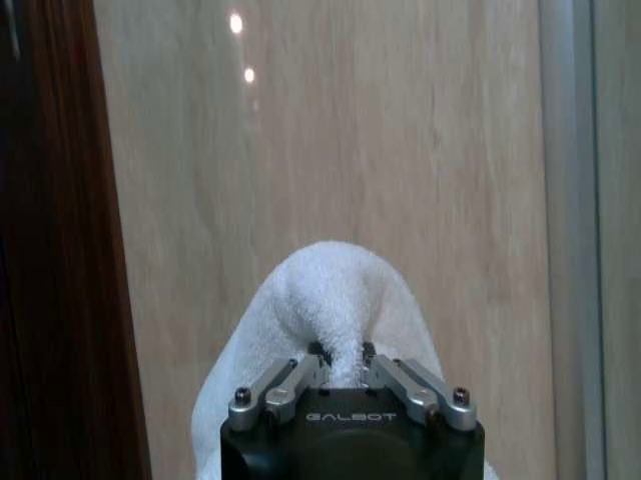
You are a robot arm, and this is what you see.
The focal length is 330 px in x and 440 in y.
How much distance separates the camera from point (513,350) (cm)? Roughly 36.7 centimetres
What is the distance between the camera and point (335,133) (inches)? Roughly 13.6 inches
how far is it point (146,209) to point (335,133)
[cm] Roughly 20.8 centimetres
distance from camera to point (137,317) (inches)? Roughly 13.6 inches
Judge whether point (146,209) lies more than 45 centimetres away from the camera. No
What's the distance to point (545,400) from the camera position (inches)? Roughly 14.6 inches
